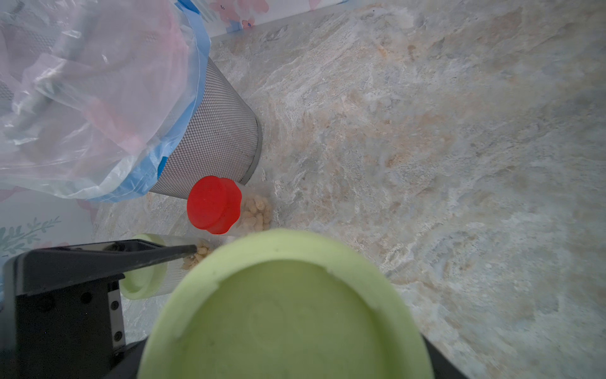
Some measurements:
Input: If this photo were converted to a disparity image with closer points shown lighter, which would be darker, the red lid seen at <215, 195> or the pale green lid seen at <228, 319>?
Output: The red lid.
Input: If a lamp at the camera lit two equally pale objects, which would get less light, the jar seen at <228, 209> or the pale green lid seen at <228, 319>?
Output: The jar.
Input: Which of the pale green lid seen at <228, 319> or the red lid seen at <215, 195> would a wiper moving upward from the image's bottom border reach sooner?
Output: The pale green lid.
